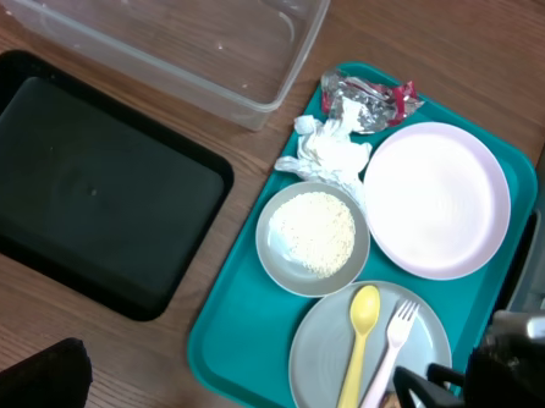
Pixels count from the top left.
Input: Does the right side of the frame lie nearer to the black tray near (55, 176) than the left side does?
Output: No
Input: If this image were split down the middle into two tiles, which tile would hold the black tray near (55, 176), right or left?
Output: Left
